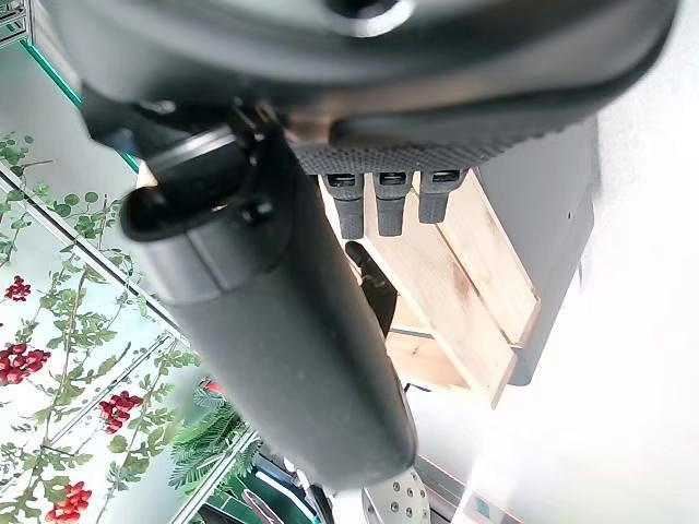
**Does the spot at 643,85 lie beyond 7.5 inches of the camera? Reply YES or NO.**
YES

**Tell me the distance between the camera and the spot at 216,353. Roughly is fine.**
It's roughly 4 inches from the lens.

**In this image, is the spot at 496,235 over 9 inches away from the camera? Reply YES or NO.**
YES

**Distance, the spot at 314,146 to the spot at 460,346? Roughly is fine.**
Straight line: 11 inches.

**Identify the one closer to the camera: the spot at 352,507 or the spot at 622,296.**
It's the spot at 352,507.

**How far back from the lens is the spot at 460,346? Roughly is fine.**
Close to 12 inches.

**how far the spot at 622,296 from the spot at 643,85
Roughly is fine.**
Roughly 19 inches in a straight line.

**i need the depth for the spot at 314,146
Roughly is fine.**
Roughly 3 inches.

